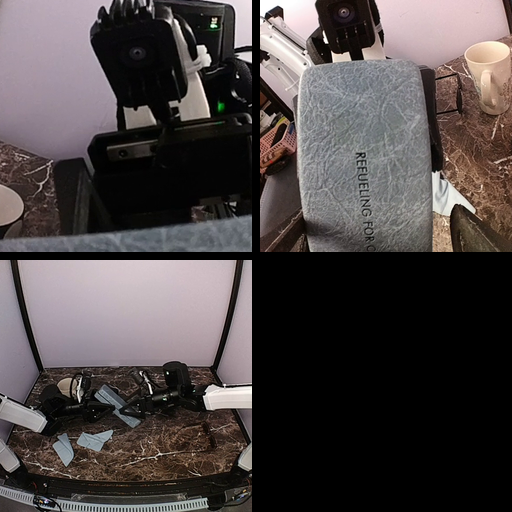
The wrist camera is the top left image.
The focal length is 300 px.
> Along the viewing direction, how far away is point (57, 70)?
Depth: 76.7 cm.
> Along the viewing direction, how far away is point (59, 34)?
Depth: 74.6 cm.
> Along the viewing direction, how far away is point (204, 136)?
Depth: 15.8 cm.
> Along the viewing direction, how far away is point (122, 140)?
Depth: 18.5 cm.
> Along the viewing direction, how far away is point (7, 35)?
Depth: 77.4 cm.
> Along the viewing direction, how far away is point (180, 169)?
Depth: 16.9 cm.
